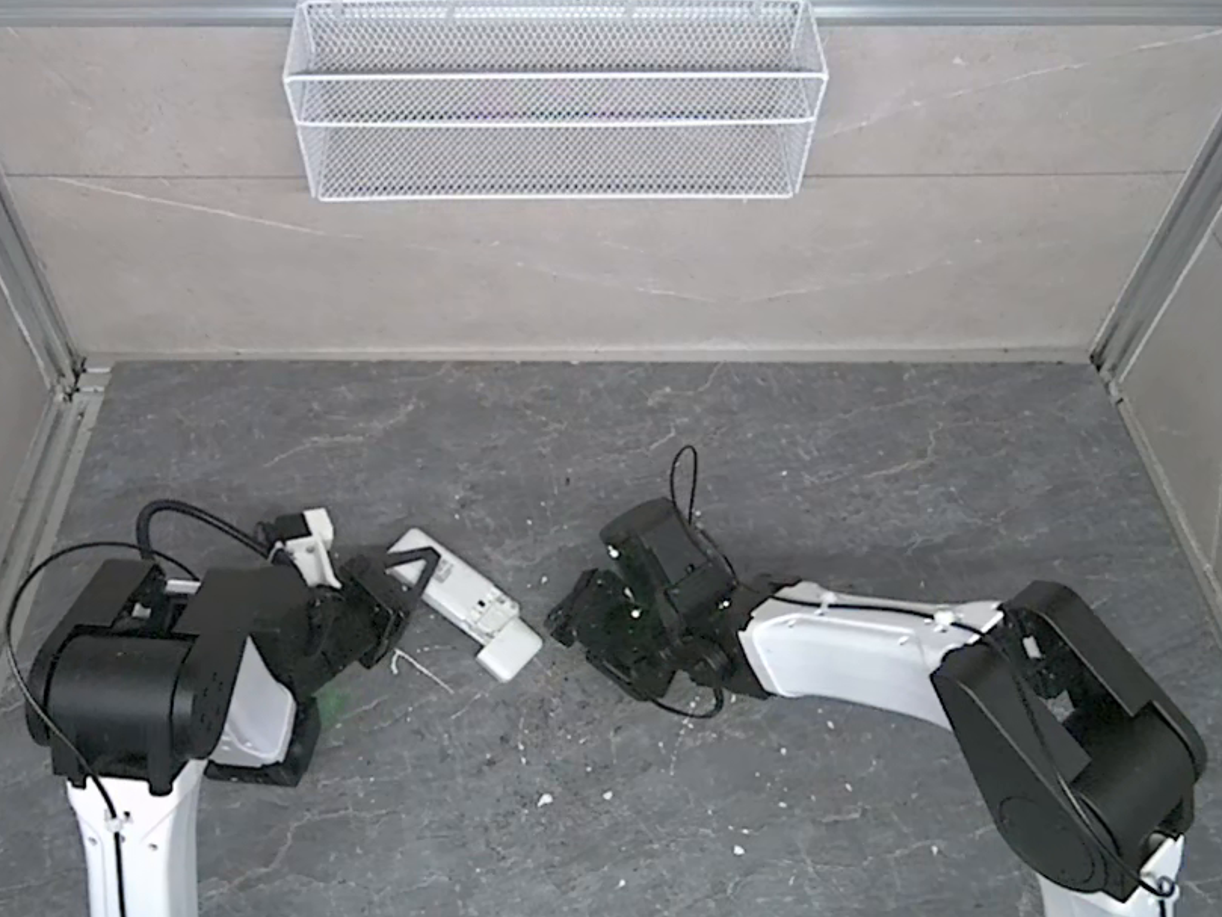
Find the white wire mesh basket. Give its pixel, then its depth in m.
(713, 106), 0.902 m
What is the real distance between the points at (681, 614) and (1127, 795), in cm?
31.5
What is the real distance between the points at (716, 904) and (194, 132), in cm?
82.7
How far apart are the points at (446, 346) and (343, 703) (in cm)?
45.0
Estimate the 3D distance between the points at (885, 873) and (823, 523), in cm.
34.2
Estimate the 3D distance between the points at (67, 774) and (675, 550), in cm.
41.3
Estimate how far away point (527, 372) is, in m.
1.226
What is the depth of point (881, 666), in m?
0.619
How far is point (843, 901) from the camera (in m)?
0.863
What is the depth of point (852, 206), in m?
1.112
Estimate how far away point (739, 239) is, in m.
1.145
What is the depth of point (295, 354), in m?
1.256
